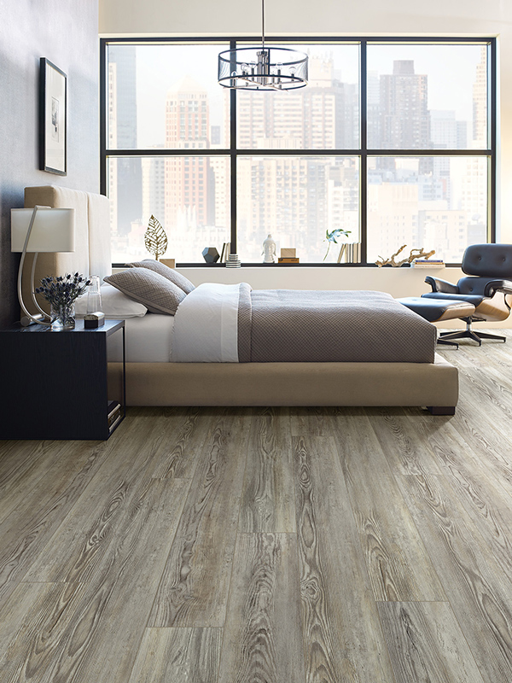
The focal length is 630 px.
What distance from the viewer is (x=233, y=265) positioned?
21.8ft

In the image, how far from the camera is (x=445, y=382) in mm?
3342

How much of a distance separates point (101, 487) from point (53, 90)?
3.18m

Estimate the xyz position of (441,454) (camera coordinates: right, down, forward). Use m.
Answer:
(0.82, 0.50, 2.79)

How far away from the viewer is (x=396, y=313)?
350 cm

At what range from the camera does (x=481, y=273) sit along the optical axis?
601 centimetres

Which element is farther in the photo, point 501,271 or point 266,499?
point 501,271

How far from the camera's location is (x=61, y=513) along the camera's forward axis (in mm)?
2143

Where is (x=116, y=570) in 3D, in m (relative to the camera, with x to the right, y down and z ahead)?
(-0.39, 0.64, 1.77)

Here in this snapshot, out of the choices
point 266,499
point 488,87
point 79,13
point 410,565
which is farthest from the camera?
point 488,87

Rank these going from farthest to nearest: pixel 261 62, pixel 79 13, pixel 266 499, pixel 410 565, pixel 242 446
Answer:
pixel 79 13
pixel 261 62
pixel 242 446
pixel 266 499
pixel 410 565

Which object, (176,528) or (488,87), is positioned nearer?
(176,528)

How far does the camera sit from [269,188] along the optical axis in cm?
682

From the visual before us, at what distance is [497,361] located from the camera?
4.86 metres

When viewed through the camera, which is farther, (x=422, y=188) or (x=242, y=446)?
(x=422, y=188)

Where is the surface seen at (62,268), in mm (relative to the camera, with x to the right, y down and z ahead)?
(-1205, -455, 3934)

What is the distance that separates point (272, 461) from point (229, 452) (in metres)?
0.22

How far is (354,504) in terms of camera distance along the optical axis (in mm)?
2225

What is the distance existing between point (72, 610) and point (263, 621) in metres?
0.48

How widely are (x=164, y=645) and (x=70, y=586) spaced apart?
1.22ft

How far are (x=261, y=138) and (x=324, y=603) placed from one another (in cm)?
587

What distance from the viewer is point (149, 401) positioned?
3377 mm

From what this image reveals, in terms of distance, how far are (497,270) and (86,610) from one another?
5266 mm
